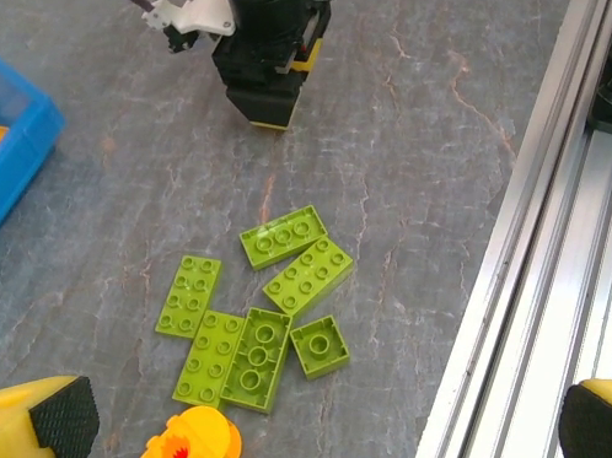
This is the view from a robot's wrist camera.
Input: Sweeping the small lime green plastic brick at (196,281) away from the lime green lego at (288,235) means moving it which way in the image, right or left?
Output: left
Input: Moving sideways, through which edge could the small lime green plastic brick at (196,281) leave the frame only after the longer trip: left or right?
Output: right
